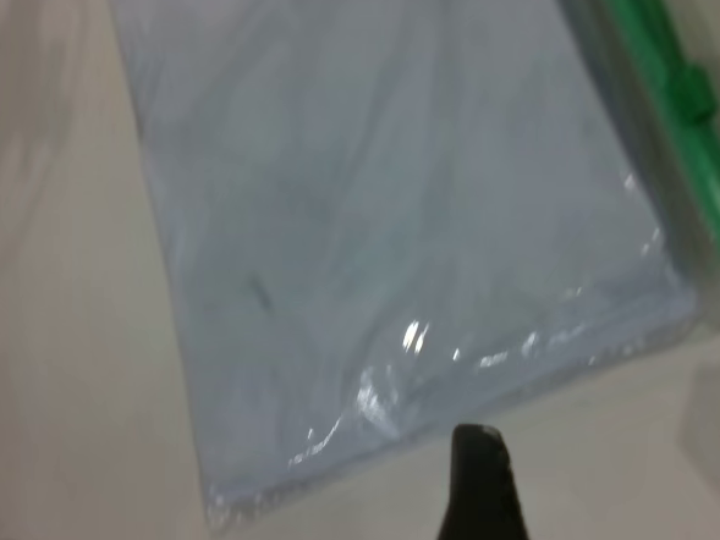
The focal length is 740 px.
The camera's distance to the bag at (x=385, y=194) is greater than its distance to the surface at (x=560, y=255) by 45 millimeters.
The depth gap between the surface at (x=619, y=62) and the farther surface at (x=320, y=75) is 76 millimeters.
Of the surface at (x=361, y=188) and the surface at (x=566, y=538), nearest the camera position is the surface at (x=566, y=538).
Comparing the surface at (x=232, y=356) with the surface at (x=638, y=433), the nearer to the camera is the surface at (x=638, y=433).
